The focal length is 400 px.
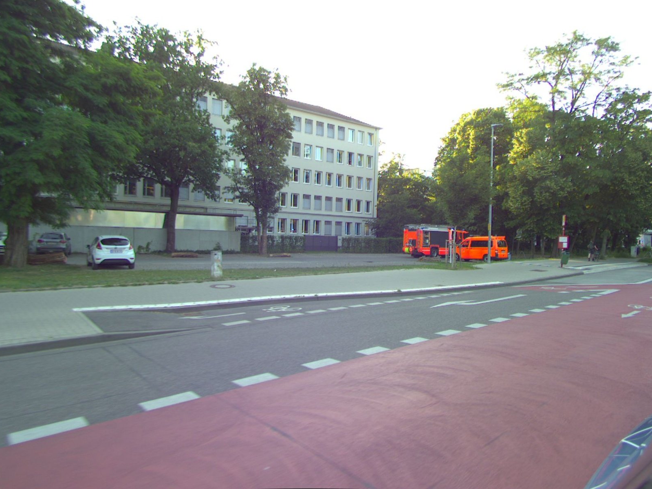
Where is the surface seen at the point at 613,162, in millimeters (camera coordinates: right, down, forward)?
(26299, -7282, 38172)

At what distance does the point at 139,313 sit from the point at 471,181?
698 inches

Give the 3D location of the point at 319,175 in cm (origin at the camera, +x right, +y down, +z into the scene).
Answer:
(-88, -912, 5528)

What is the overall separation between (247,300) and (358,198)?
49.5 metres

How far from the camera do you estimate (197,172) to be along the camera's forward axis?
3009 centimetres

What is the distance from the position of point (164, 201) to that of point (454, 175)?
31.9 m

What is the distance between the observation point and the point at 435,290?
1355 cm

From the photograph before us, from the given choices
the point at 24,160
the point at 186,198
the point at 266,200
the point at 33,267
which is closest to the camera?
the point at 24,160

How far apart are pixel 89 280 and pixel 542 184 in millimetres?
37916

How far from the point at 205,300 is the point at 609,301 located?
1082 cm

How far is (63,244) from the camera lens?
25.5m

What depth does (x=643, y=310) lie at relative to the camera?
9.76 meters

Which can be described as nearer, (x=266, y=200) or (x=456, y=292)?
(x=456, y=292)

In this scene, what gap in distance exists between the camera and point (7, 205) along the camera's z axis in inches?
626

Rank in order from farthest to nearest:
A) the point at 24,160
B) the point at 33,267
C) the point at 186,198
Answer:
the point at 186,198
the point at 33,267
the point at 24,160

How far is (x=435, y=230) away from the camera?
3979 cm

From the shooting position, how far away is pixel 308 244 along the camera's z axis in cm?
4286

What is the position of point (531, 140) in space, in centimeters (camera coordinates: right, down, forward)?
(1969, -959, 3963)

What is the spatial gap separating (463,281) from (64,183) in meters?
16.3

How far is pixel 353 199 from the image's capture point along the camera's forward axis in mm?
57762

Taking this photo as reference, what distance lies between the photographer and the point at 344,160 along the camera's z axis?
56.6m

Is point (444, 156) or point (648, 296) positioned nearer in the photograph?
point (648, 296)

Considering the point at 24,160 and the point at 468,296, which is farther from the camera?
the point at 24,160
